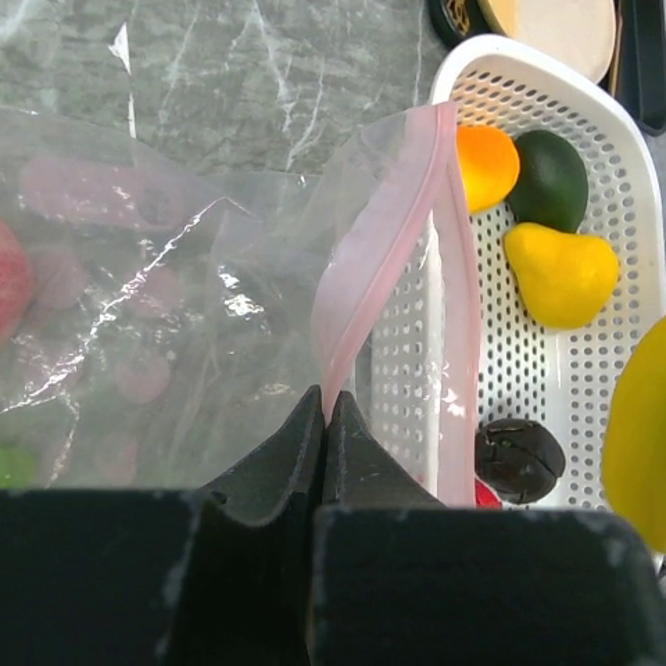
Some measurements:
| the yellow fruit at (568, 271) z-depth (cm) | 39.0 |
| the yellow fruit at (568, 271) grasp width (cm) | 7.4 |
